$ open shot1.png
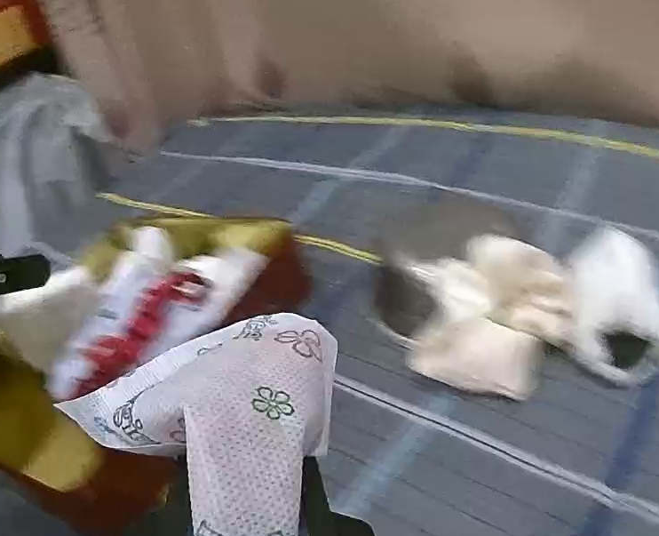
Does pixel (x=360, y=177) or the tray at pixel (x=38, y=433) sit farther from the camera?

Pixel (x=360, y=177)

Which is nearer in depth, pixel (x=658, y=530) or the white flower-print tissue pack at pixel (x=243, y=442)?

The white flower-print tissue pack at pixel (x=243, y=442)

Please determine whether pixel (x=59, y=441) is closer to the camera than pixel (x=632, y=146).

Yes

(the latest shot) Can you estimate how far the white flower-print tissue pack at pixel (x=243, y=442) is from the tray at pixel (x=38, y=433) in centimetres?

Roughly 28.7 cm

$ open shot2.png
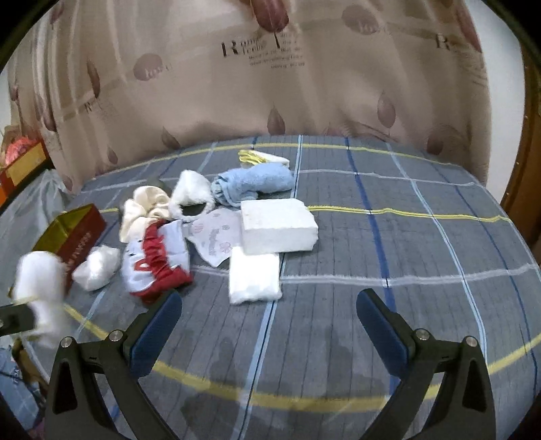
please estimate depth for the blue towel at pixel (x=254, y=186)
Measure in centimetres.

Roughly 27.2 cm

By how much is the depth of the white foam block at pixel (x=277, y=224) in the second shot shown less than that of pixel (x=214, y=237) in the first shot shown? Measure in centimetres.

22.5 cm

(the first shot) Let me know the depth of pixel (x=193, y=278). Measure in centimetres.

Roughly 34.0 cm

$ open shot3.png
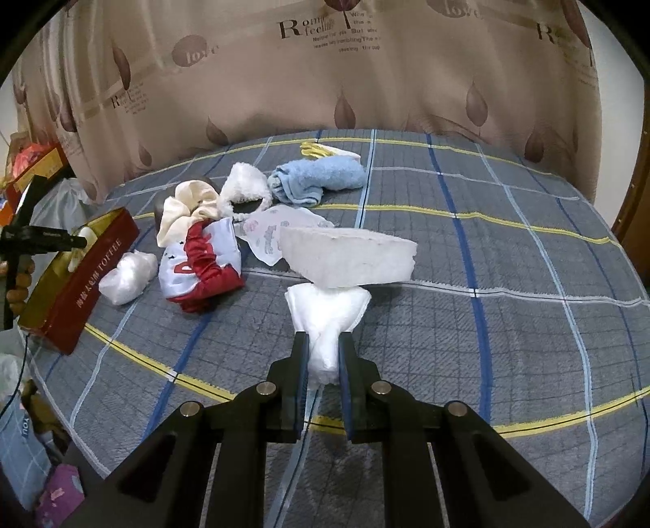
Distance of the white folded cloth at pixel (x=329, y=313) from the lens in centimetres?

Roughly 13.0 cm

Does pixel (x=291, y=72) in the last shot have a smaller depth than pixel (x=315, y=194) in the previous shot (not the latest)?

No

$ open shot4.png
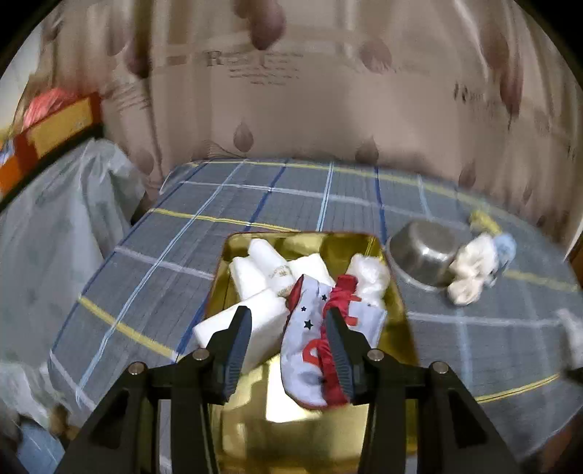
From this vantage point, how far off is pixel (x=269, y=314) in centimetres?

Roughly 15.5 cm

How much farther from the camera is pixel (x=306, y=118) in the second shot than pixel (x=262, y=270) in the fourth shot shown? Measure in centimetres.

18.5 cm

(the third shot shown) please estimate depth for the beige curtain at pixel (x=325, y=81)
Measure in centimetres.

Roughly 37.9 cm

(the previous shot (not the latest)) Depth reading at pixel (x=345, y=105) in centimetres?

Roughly 40.9 cm

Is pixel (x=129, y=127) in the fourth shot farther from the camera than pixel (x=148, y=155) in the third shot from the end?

No

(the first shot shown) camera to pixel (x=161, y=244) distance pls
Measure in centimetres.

Roughly 41.0 cm

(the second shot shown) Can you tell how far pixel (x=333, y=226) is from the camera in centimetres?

Roughly 23.3 cm

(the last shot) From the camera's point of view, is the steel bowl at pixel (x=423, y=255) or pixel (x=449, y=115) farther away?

Pixel (x=449, y=115)

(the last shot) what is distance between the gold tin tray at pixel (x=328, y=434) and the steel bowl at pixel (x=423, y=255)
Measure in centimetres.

Roughly 23.0 cm

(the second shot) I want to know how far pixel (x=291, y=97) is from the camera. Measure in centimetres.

Roughly 38.2 cm

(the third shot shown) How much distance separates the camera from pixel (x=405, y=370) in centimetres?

Roughly 13.4 cm

